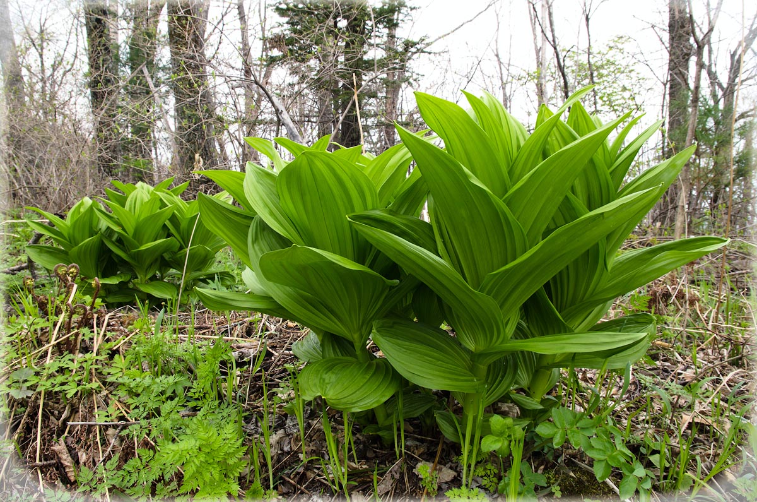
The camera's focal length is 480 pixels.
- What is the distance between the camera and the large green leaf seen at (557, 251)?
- 62.6 centimetres
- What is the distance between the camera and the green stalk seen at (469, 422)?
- 74.1 centimetres
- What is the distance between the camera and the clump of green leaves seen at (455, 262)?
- 70.9 centimetres
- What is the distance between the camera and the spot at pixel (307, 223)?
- 74.8 centimetres
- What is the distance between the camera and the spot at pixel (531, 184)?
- 62.2 centimetres
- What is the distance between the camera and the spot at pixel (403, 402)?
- 83.2 centimetres
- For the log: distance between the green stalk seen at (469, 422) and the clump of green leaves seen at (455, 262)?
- 25.2 centimetres
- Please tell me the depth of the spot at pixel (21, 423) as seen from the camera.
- 92.6 centimetres
